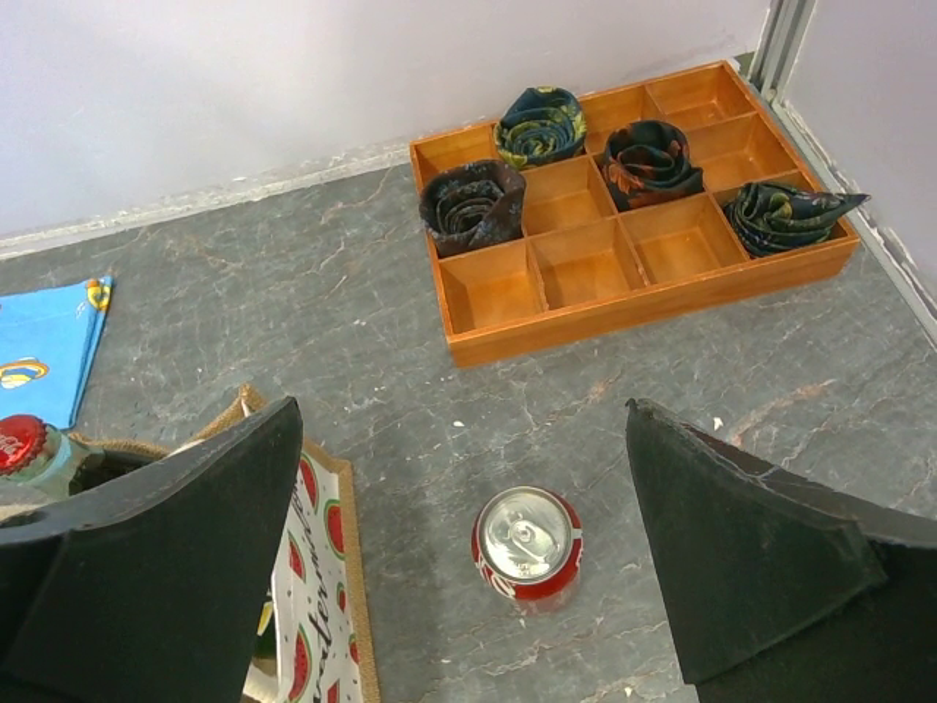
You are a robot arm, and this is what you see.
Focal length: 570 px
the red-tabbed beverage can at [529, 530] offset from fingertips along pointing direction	4.3 cm.
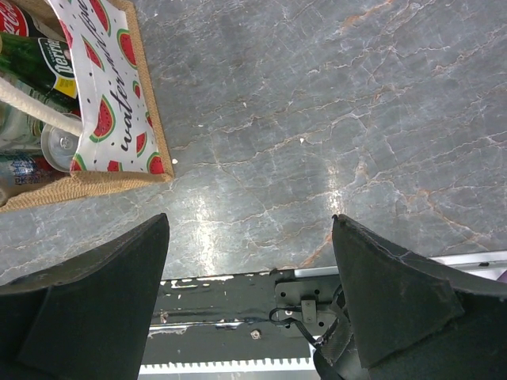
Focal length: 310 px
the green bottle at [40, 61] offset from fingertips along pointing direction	15.7 cm.
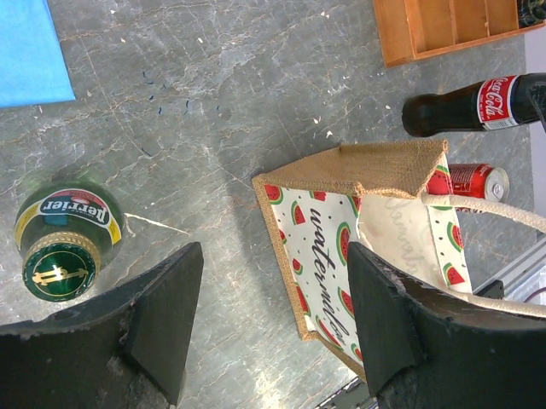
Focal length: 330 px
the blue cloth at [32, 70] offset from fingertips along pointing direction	17.0 cm.
